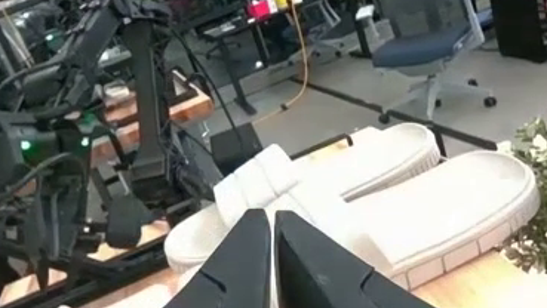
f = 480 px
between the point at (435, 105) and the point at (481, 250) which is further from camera point at (435, 105)
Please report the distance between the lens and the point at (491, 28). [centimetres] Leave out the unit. 369.1
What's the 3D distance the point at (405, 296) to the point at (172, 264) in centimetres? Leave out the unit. 34.9
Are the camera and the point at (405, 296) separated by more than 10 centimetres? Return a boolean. false
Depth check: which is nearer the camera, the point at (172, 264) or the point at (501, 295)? point at (501, 295)
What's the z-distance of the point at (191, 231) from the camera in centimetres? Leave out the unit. 41.9
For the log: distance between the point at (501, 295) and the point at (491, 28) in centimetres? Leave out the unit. 383.8
